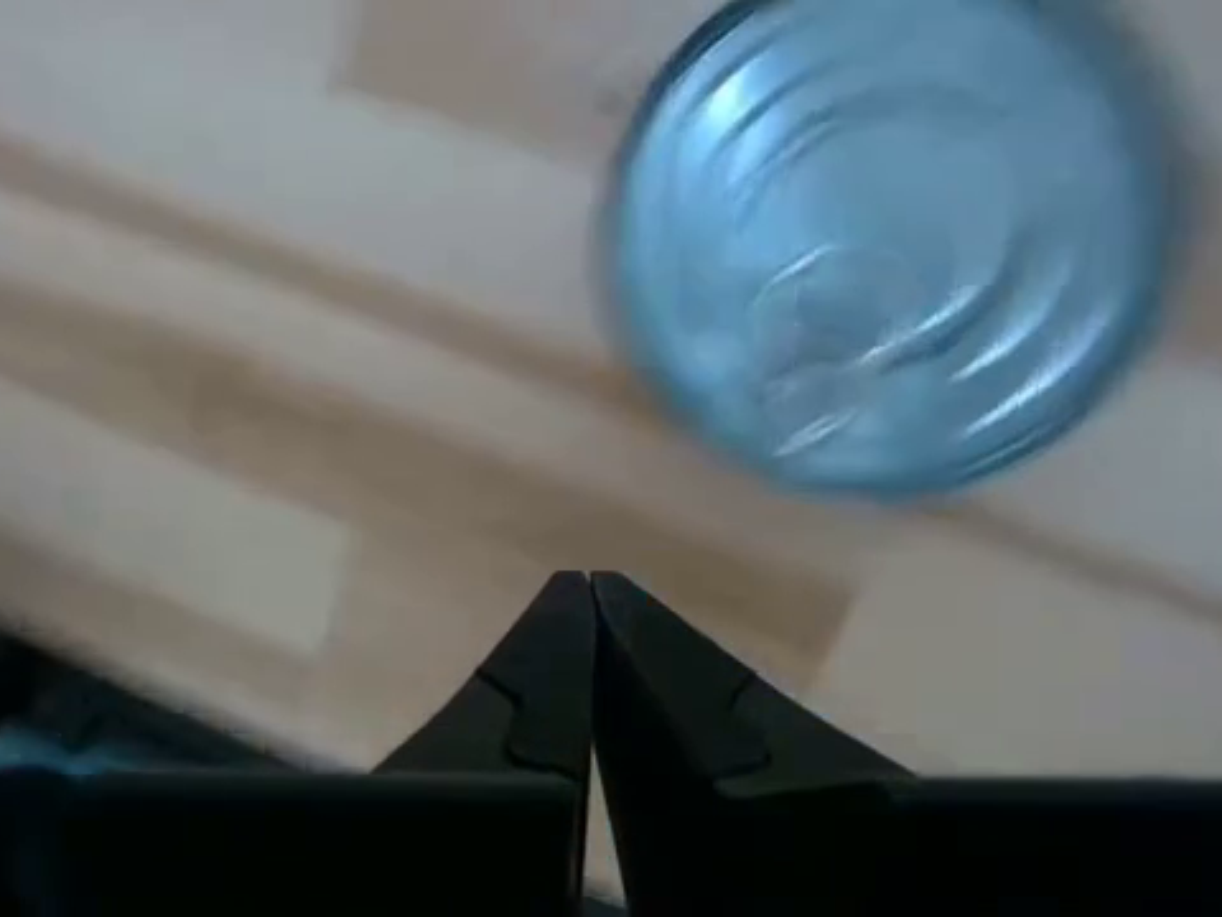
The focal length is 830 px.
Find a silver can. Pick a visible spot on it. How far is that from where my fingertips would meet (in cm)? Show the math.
Where the fingertips would meet: at (589, 603), depth: about 10.9 cm
Silver can: at (897, 215), depth: about 12.5 cm
Forward = object depth - fingertip depth = 12.5 - 10.9 = 1.6 cm
Right of the fingertips: about 4.8 cm
Down from the fingertips: about -5.6 cm
Straight-line distance = sqrt(forward^2 + right^2 + down^2) = sqrt(1.6^2 + 4.8^2 + (-5.6)^2) = 7.5 cm
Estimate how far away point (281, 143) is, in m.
0.177
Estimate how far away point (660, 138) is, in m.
0.132
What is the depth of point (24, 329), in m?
0.191
